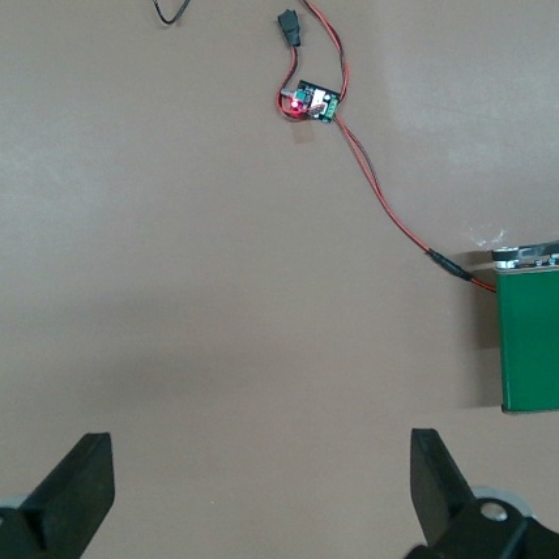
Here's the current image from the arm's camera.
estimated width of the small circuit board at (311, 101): 3.5 centimetres
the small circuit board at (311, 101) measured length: 5.1 centimetres
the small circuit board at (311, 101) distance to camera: 56.7 centimetres
